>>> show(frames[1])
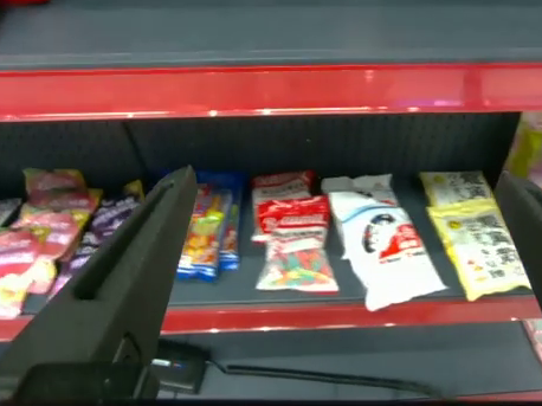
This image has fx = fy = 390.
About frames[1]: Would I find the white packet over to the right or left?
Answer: right
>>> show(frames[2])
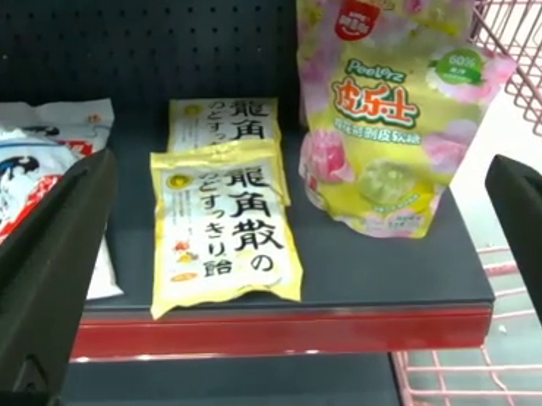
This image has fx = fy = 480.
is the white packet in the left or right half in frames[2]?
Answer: left
